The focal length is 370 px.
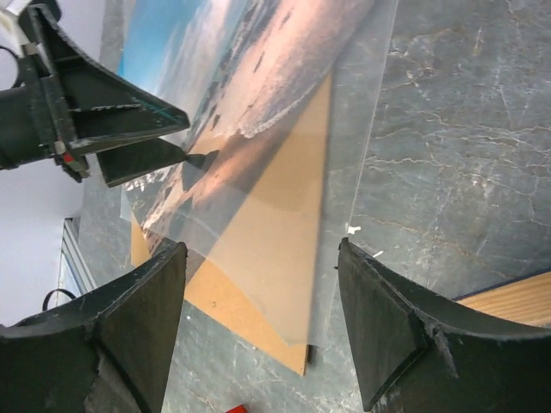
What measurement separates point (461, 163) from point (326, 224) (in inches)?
3.49

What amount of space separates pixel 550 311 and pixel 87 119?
0.276 meters

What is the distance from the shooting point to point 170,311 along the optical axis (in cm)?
12.1

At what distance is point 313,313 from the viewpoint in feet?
0.821

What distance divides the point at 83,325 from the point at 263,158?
0.718 ft

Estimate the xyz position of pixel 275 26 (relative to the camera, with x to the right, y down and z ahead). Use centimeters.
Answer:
(0.0, -12.7, 26.1)

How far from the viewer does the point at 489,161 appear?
171 millimetres

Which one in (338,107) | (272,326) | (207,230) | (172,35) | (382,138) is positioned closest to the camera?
(382,138)

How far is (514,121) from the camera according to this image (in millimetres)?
164

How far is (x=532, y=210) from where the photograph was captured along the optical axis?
0.526ft

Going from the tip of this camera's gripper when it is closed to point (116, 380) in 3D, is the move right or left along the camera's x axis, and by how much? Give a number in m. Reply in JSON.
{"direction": "left", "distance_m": 0.028}

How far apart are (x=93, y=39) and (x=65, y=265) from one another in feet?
1.422

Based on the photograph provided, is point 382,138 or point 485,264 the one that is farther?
point 382,138

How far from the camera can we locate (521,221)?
0.163 metres

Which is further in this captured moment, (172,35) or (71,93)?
(172,35)

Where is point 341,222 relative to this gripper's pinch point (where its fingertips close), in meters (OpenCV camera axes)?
(0.047, -0.007, 0.084)

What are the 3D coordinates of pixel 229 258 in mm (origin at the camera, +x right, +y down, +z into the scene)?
(-39, 44, 313)

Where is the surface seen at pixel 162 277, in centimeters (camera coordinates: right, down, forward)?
(-3.4, 2.1, 11.0)

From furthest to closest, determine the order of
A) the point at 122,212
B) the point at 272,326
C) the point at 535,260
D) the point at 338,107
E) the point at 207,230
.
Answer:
the point at 122,212
the point at 207,230
the point at 272,326
the point at 338,107
the point at 535,260

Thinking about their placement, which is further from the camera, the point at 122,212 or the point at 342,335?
the point at 122,212

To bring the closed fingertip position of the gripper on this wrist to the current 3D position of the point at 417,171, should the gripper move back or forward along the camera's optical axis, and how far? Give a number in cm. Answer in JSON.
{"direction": "forward", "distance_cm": 4.7}

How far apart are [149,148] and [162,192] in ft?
0.212

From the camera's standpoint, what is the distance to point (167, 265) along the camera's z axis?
0.380 ft

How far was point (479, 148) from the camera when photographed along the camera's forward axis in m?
0.174

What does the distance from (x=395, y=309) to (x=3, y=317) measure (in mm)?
914

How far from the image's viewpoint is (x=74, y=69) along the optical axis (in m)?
0.251

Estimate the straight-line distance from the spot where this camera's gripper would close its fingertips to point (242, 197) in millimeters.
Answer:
153
